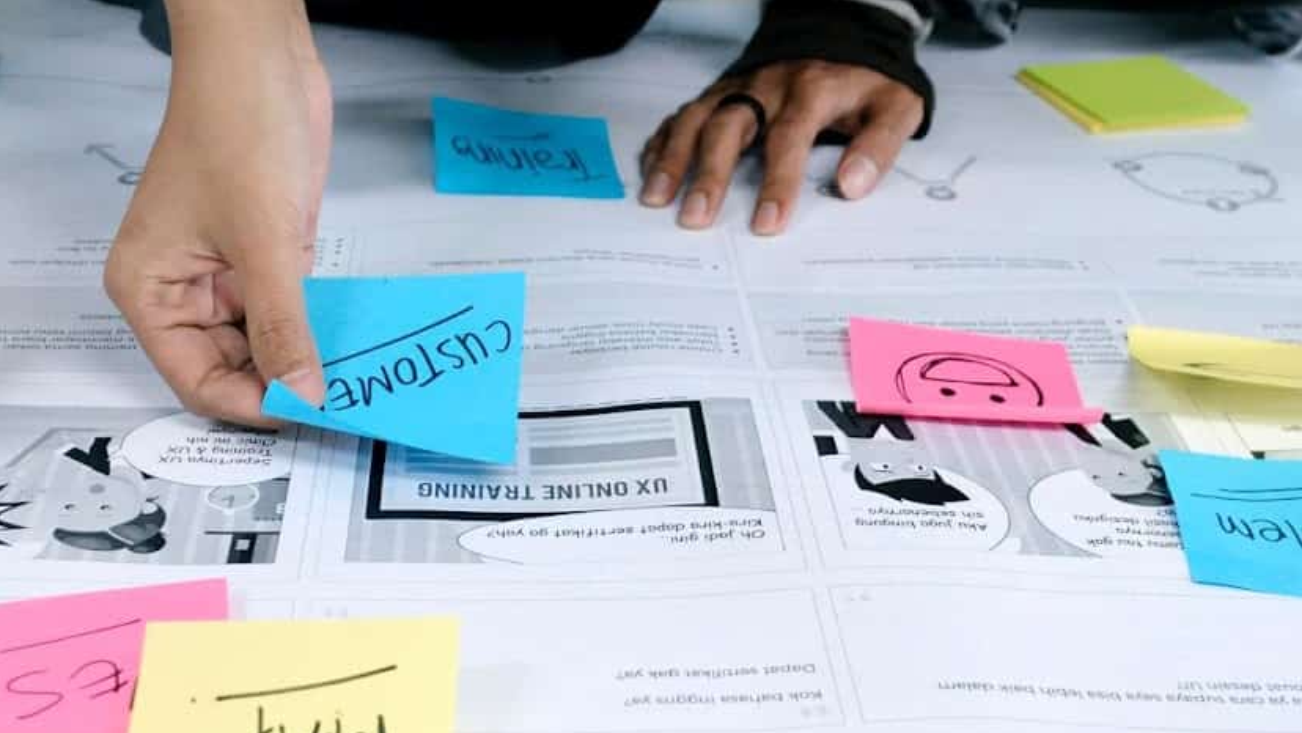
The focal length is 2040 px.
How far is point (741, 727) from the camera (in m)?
0.472
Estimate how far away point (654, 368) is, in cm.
60.0
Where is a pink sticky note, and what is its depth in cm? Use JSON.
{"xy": [40, 688], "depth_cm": 47.3}
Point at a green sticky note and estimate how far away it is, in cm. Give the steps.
Pixel: (1134, 96)
Opposite edges: (1021, 79), (1244, 109)
Apparent span = √((1244 − 1021)² + (109 − 79)²) = 225 px
True span ≈ 8.7 cm
Distance from the camera = focal length × true span / apparent span = 2040 × 8.7 / 225 = 78.9 cm
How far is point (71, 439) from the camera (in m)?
0.559
